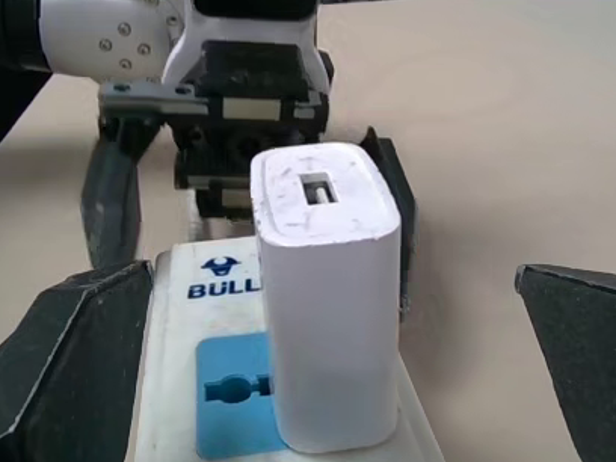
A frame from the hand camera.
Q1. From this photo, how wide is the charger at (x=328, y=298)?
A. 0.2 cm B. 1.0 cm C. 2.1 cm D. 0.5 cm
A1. C

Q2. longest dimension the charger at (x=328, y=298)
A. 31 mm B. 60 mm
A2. B

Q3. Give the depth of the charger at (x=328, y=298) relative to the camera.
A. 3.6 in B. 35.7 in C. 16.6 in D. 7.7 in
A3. A

